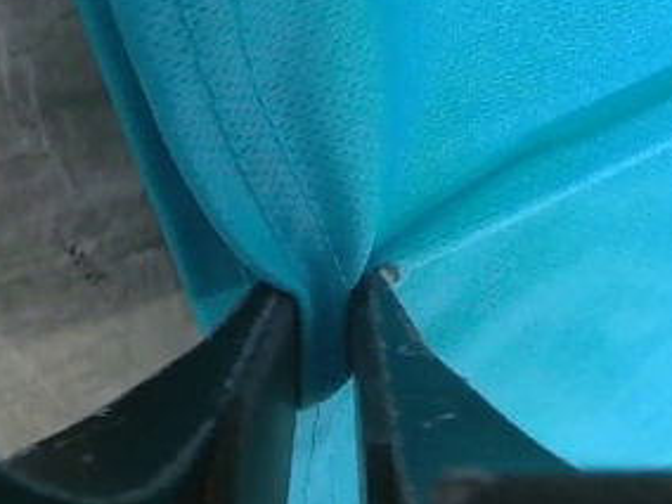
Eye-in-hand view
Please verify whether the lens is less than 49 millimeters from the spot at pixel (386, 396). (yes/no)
no
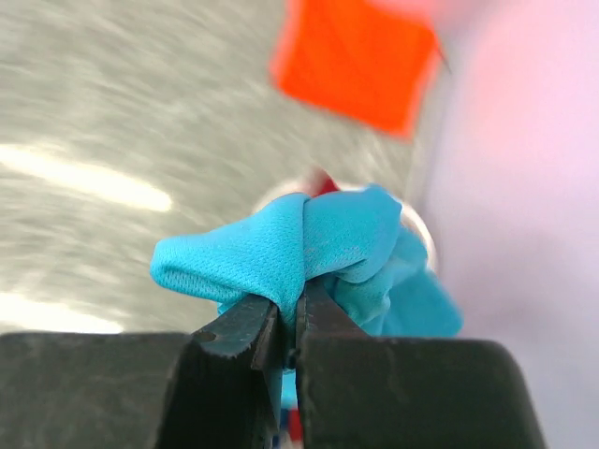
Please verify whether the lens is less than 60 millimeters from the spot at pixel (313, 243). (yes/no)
no
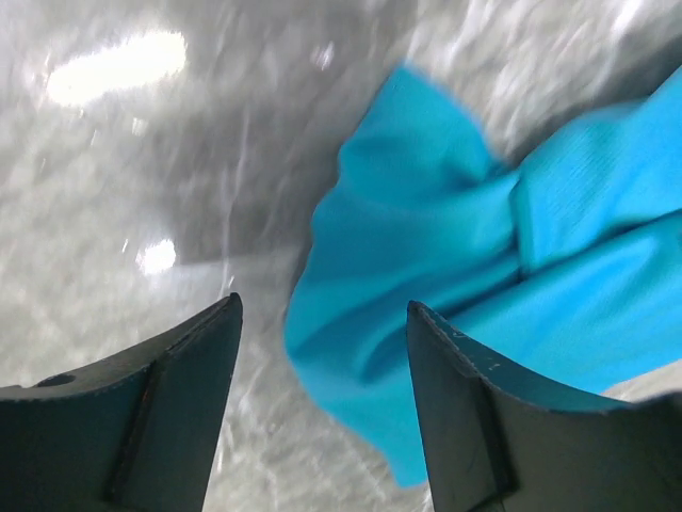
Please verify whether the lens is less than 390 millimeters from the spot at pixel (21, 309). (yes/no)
yes
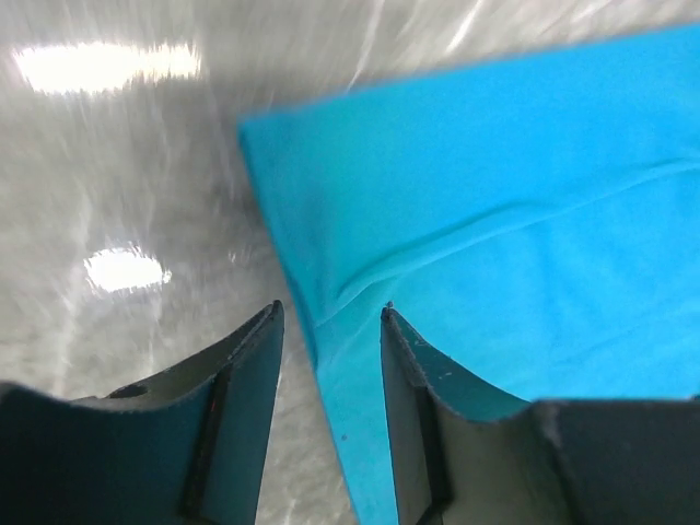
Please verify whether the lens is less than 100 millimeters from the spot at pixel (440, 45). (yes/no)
no
